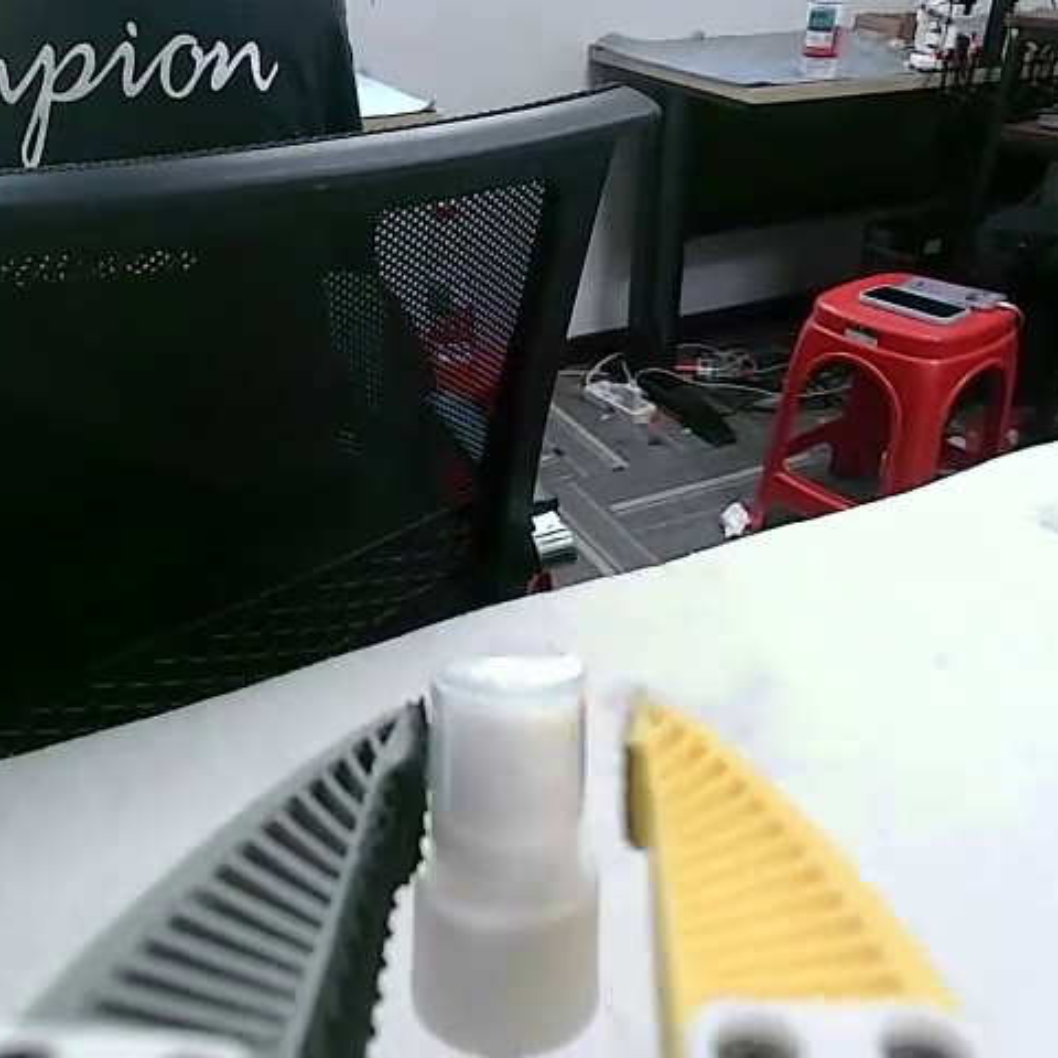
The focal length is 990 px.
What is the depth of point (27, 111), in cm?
61.4
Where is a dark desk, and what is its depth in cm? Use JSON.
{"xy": [770, 67], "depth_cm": 176.4}
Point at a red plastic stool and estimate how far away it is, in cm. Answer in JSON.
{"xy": [918, 362], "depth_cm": 143.1}
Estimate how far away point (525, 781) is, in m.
0.116
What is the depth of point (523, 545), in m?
0.660
